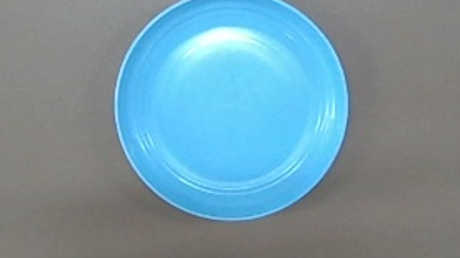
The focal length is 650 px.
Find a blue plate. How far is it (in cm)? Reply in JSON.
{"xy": [232, 92], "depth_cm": 56.6}
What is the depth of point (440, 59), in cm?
57.0
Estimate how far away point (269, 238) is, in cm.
58.6
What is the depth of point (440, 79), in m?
0.572
